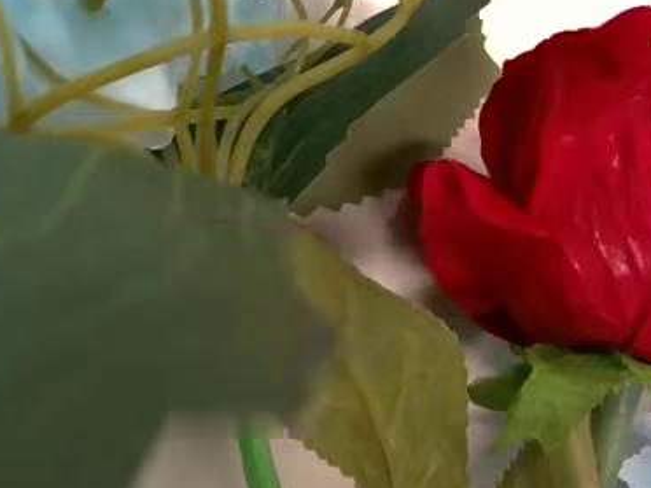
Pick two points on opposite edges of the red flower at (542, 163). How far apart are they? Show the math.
Physical span ≈ 5.2 cm
Opposite edges: (542, 42), (542, 341)
Span in the image = 341 - 42 = 299 px
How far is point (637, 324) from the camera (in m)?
0.101
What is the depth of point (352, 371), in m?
0.116
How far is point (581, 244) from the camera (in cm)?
10.3
